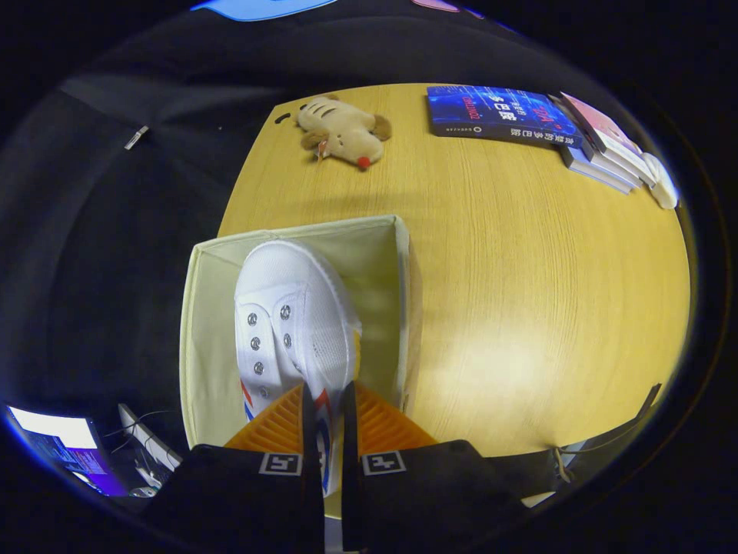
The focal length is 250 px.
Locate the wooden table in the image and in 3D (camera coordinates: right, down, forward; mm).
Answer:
(525,308), at (196, 41, 268)

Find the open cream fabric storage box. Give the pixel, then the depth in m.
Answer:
(202,331), 0.202 m

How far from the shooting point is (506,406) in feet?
0.791

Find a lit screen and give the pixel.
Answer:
(64, 446)

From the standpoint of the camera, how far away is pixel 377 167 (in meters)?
0.372

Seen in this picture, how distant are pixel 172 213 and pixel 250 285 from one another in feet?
2.561

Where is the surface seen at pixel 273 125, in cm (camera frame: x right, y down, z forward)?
(-22.3, -45.0, 49.8)

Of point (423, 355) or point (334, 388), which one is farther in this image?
point (423, 355)

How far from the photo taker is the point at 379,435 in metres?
0.085

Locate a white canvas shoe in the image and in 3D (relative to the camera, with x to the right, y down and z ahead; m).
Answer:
(290, 315), at (-0.044, 0.026, 0.138)

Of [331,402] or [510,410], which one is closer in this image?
[331,402]

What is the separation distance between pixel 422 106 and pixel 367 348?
51.3cm

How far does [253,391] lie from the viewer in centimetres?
13.1

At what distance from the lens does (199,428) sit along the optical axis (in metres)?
0.166

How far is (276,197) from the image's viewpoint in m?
0.409

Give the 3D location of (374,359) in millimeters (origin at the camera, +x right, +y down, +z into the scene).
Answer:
(9, 115, 293)

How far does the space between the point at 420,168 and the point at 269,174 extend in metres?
0.288

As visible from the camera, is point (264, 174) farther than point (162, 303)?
No

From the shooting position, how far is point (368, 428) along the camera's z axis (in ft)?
0.296

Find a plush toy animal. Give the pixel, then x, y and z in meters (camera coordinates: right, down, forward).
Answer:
(343, 131), at (-0.031, -0.264, 0.334)

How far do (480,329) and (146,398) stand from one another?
935 millimetres

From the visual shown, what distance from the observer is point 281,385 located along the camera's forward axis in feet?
0.428
